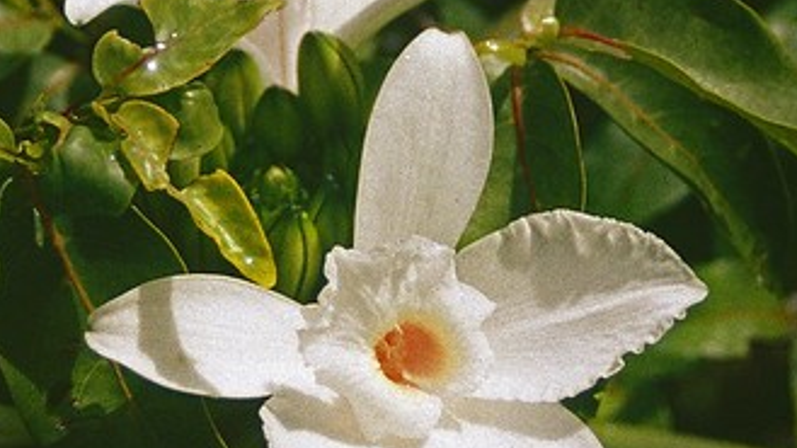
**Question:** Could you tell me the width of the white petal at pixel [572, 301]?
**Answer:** About 23 millimetres, judging by the image.

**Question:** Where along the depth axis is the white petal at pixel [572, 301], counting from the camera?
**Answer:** Roughly 312 millimetres.

